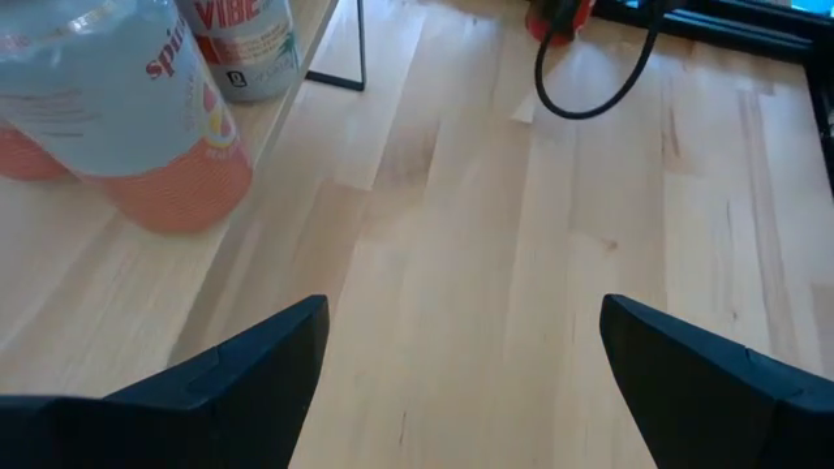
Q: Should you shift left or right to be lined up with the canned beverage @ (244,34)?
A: Left
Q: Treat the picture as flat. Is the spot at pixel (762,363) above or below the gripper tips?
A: Below
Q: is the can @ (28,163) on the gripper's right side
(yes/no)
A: No
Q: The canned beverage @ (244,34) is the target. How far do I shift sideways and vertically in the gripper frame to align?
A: Left: 0.094 meters, then up: 0.079 meters
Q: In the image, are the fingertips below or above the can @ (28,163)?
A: Below
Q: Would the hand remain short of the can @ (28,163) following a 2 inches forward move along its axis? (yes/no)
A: Yes
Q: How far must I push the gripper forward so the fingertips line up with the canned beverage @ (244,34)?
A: 0.122 meters
